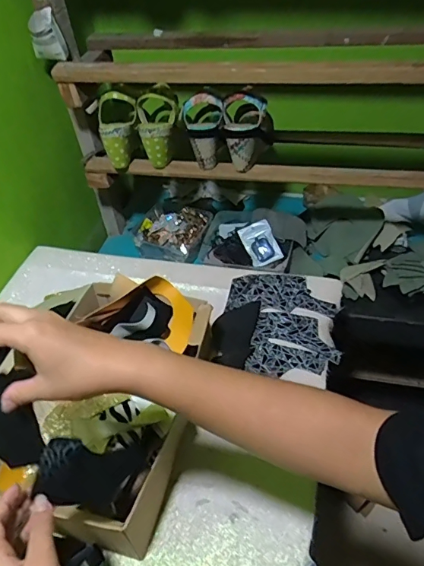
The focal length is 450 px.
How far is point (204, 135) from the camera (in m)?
0.843
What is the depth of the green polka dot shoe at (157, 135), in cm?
89.1
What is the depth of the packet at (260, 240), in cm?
100.4
